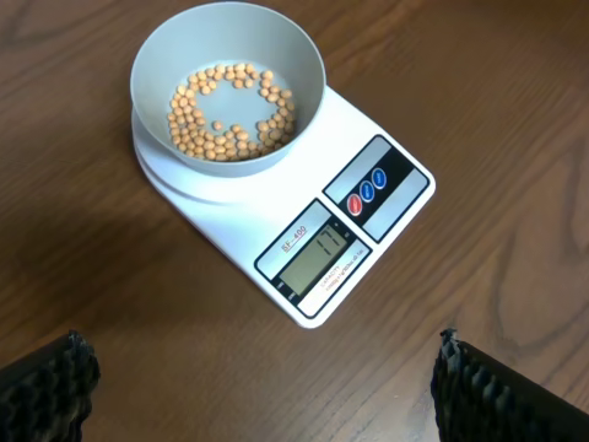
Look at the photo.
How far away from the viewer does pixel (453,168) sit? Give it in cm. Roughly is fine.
About 33 cm.
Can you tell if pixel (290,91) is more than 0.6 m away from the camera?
No.
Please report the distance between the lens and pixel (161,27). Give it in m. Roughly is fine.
About 0.25 m.
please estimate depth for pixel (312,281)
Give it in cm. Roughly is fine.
About 27 cm.
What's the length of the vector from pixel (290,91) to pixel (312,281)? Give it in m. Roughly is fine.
About 0.14 m.
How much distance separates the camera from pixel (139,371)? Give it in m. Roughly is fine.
About 0.26 m.
